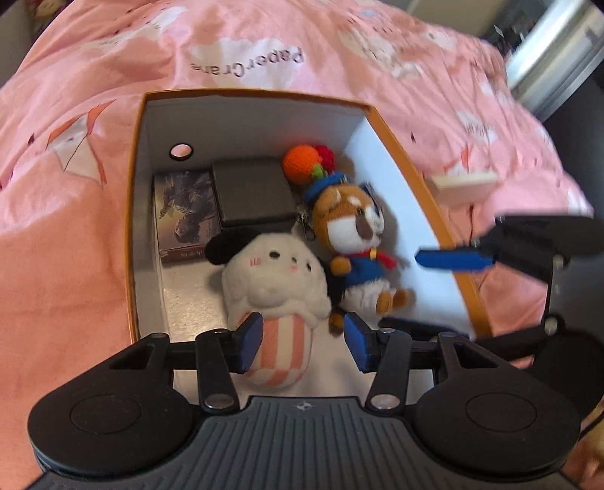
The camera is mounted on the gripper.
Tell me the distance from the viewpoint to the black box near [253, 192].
Roughly 257 millimeters.
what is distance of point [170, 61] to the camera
That's 311 millimeters.
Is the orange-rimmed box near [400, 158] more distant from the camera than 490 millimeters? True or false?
False
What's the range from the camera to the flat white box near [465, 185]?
Looks like 332 millimeters.
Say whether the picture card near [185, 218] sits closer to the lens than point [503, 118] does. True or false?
True
